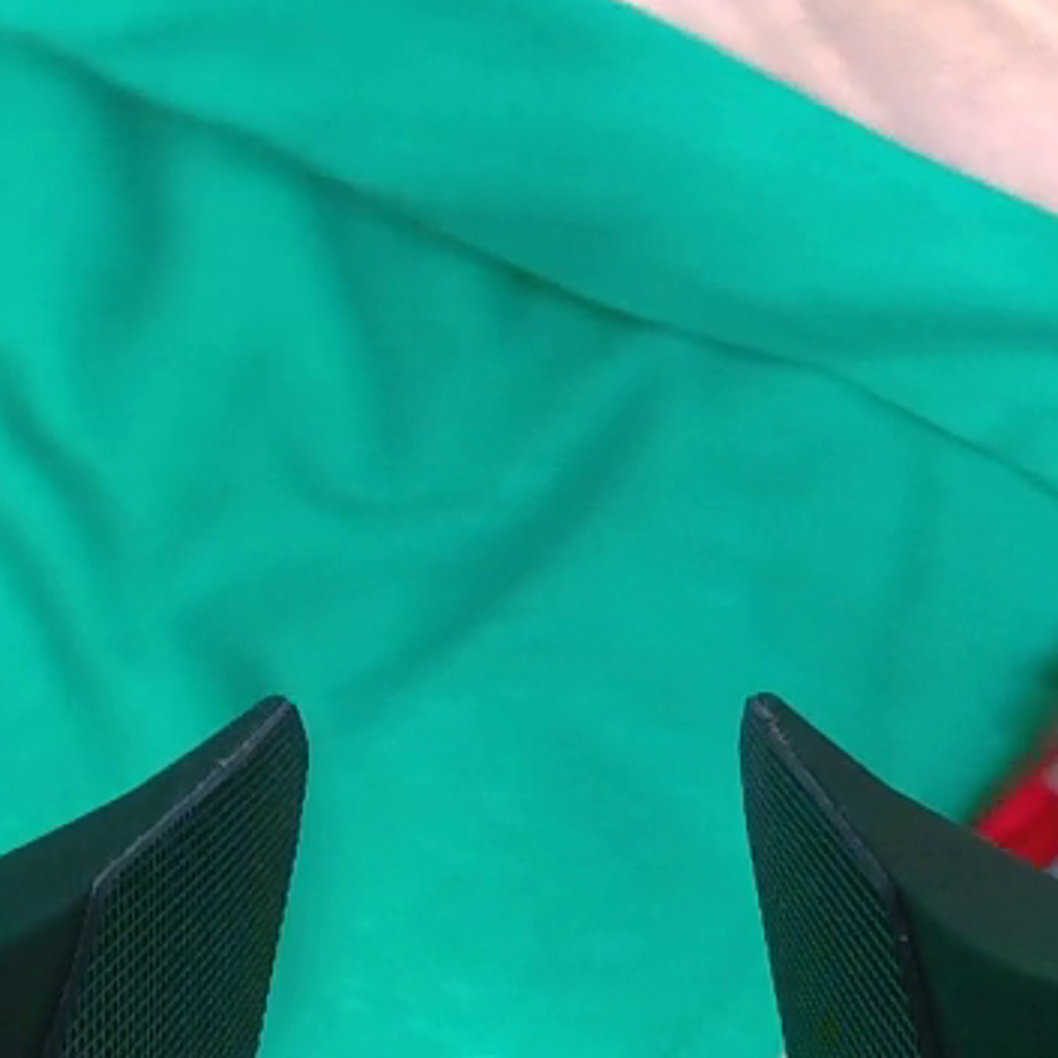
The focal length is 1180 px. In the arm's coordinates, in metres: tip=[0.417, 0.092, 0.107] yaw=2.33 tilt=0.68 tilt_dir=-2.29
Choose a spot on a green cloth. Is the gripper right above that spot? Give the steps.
Green cloth: pixel (172, 289)
Going straight down, the gripper lands at: (559, 587)
Offset right in the picture ≈ -0.073 m
Offset up in the picture ≈ 0.057 m
Picture right, in the arm's axes = (cos(yaw), sin(yaw)) = (cos(2.33), sin(2.33)) = (-0.688, 0.725)
Picture up, in the arm's axes = (-sin(yaw), cos(yaw)) = (-0.725, -0.688)
Move = offset right × picture right + offset up × picture up = -0.073 × (-0.688, 0.725) + 0.057 × (-0.725, -0.688) = (0.009, -0.092) m
Goal = tip + move = (0.417, 0.092) + (0.009, -0.092) = (0.426, 0.000) m
Distance to move = √(0.009² + (-0.092)²) = 0.092 m
Lined up (within 0.02 m)? 0.092 ≥ 0.02, so no
